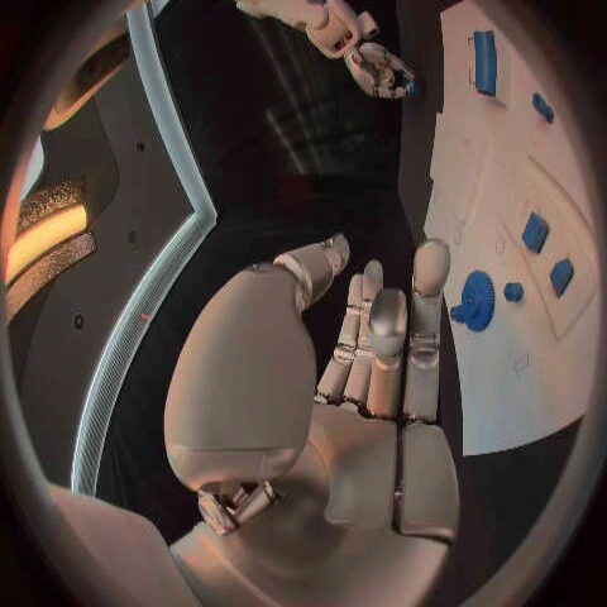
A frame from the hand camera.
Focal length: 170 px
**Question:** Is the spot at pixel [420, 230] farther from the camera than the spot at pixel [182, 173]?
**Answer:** Nope.

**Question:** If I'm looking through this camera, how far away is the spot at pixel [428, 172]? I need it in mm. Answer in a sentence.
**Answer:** The image puts the spot at pixel [428, 172] at a depth of 292mm.

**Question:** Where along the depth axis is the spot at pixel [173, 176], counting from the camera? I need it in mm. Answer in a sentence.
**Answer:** By my estimate, the spot at pixel [173, 176] is 1046mm from the camera.

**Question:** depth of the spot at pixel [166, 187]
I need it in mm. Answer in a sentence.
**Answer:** The image puts the spot at pixel [166, 187] at a depth of 1010mm.

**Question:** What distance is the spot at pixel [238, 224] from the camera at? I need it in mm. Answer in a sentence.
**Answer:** From where the picture was taken, the spot at pixel [238, 224] is about 1269mm away.

